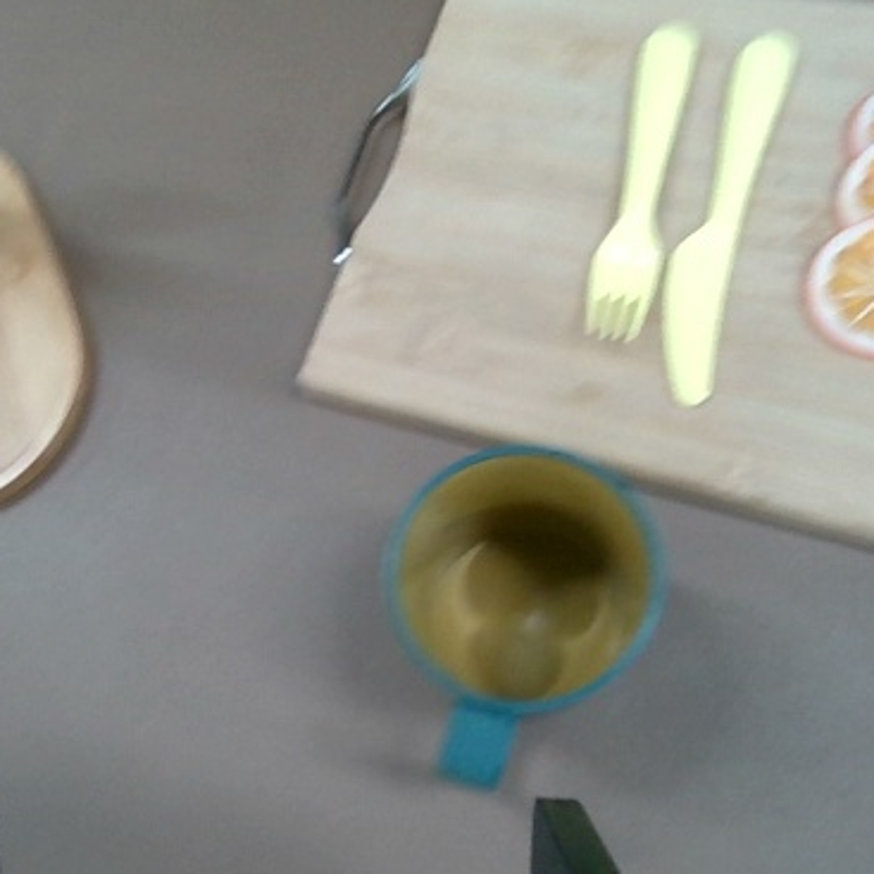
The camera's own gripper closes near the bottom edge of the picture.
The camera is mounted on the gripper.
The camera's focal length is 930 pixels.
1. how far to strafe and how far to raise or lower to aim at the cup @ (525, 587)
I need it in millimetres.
right: 89 and up: 13
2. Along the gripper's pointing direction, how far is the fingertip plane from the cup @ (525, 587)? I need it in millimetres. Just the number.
196
